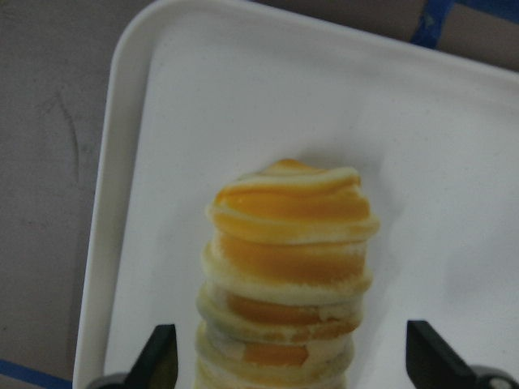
sideways move needed to align with the plate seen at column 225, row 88? -> Left 0.026 metres
How much distance separates the camera from the plate? -> About 0.155 metres
In the camera on the hand, the plate is how much up or down from the gripper center line? -> Up 0.101 metres
